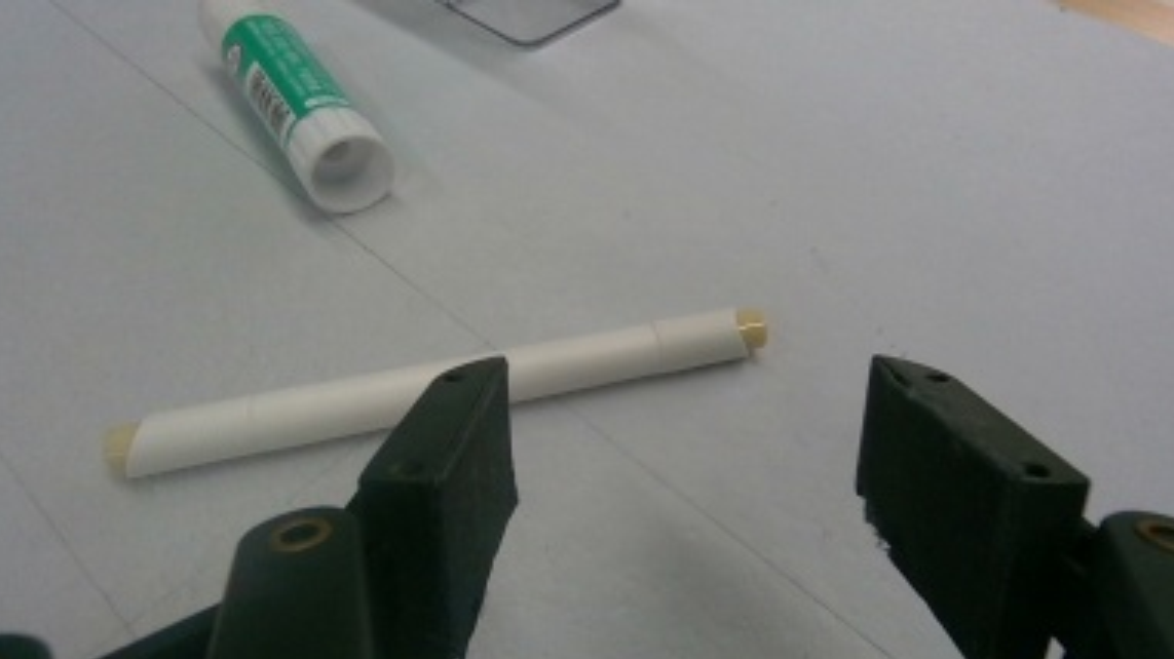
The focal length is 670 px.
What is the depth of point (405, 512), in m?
0.069
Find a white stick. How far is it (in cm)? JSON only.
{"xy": [294, 417], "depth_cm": 14.2}
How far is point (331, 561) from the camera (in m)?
0.063
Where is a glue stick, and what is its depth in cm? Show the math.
Location: (328, 137)
Opposite edges: (262, 119), (329, 74)
Apparent size = √((329 - 262)² + (119 - 74)²) = 81 px
True size ≈ 2.3 cm
Depth = focal length × true size / apparent size = 670 × 2.3 / 81 = 19.0 cm
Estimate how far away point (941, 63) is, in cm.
26.1
